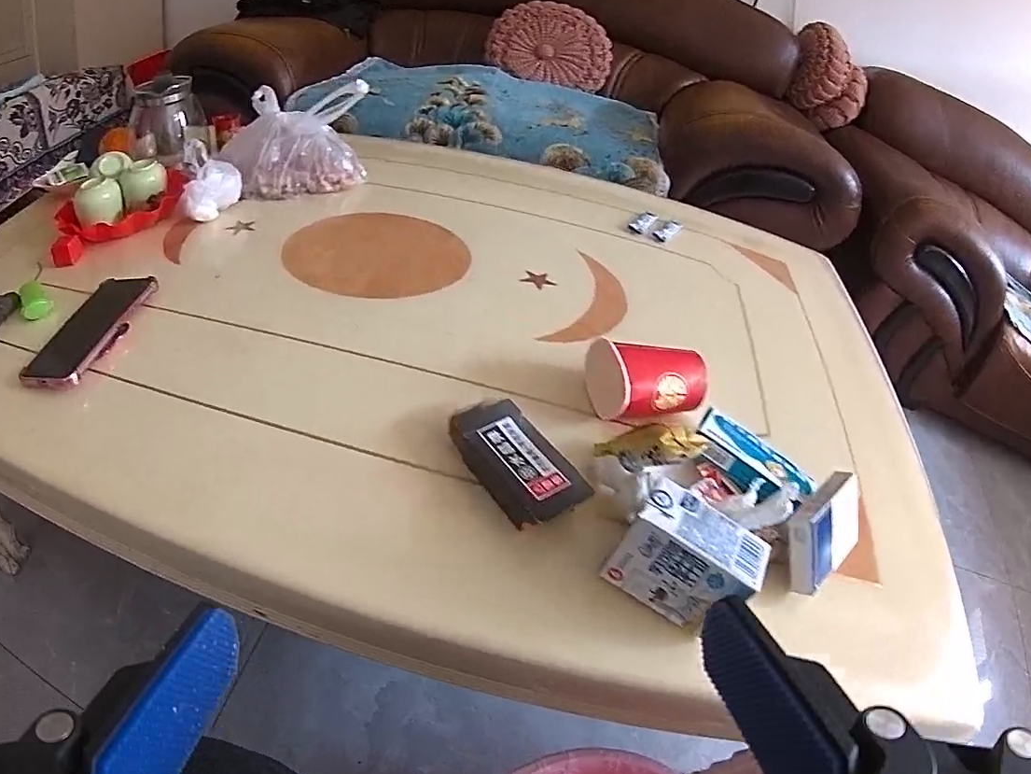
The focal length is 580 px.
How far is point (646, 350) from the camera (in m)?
0.432
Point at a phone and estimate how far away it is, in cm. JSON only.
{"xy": [90, 332], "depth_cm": 43.4}
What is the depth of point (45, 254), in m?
0.554
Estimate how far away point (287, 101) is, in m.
1.238
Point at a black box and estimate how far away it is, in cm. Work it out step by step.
Position in the image: (520, 474)
Opposite edges: (483, 487), (544, 438)
Size in the image = √((544 - 483)² + (487 - 438)²) = 78 px
Actual size ≈ 5.4 cm
Distance = focal length × actual size / size in the image = 580 × 5.4 / 78 = 40.2 cm
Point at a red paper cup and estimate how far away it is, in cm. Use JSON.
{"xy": [648, 390], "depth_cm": 41.4}
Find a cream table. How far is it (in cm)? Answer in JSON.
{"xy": [305, 519], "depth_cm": 35.9}
